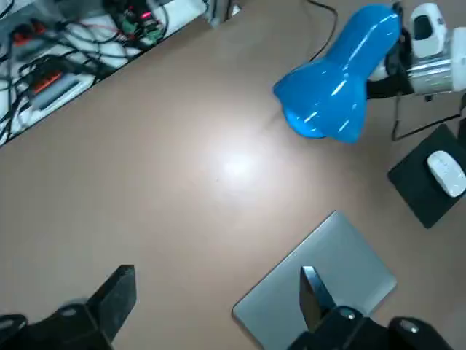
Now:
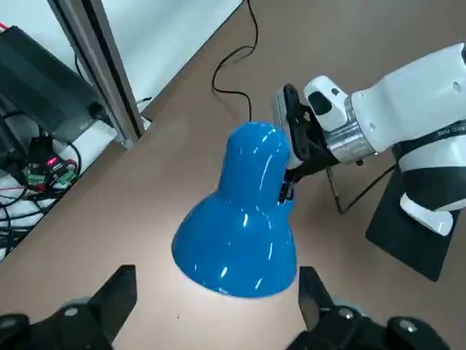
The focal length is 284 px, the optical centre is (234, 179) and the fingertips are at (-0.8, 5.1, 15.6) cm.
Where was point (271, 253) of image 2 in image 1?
[353, 110]
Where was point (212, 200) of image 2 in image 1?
[320, 61]
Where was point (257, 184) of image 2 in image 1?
[364, 53]
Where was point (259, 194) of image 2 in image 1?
[361, 62]
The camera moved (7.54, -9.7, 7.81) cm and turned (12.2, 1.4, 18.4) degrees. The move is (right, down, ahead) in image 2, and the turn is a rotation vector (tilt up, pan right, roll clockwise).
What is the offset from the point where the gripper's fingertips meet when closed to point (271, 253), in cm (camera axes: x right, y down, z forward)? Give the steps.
In image 1: (353, 110)
Lens distortion: small
Corrected for the turn = (353, 110) rotated by (-12.2, -1.4, -18.4) degrees = (323, 140)
Shift in y = 140 - 253 = -113 px
Pixels from centre = 140 - 179 = -39 px
Depth = (focal length × move down - pixels from centre × move ahead) / shift = (284 × (-9.7) - (-39) × 7.81) / (-113) = (-2754.8 - (-304.59)) / (-113) = -2450.21 / (-113) = 21.7 cm
Right of the camera = (x - centre x) × depth / focal length = (271 - 234) × 21.7 / 284 = 2.8 cm
Down from the camera = (y - centre y) × depth / focal length = (253 - 179) × 21.7 / 284 = 5.7 cm
From the fingertips = (right, down, depth) - fingertips = (2.8, 5.7, 21.7) - (-0.8, 5.1, 15.6) = (3.6, 0.6, 6.1) cm
Would closing now pinch that exact spot? no
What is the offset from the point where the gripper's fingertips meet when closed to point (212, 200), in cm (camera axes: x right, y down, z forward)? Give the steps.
In image 1: (320, 61)
Lens distortion: small
Corrected for the turn = (320, 61) rotated by (-12.2, -1.4, -18.4) degrees = (278, 109)
Shift in y = 109 - 200 = -91 px
Pixels from centre = 109 - 179 = -70 px
Depth = (focal length × move down - pixels from centre × move ahead) / shift = (284 × (-9.7) - (-70) × 7.81) / (-91) = (-2754.8 - (-546.7)) / (-91) = -2208.1 / (-91) = 24.3 cm
Right of the camera = (x - centre x) × depth / focal length = (212 - 234) × 24.3 / 284 = -1.9 cm
Down from the camera = (y - centre y) × depth / focal length = (200 - 179) × 24.3 / 284 = 1.8 cm
From the fingertips = (right, down, depth) - fingertips = (-1.9, 1.8, 24.3) - (-0.8, 5.1, 15.6) = (-1.1, -3.3, 8.7) cm
Would closing now pinch that exact spot? no
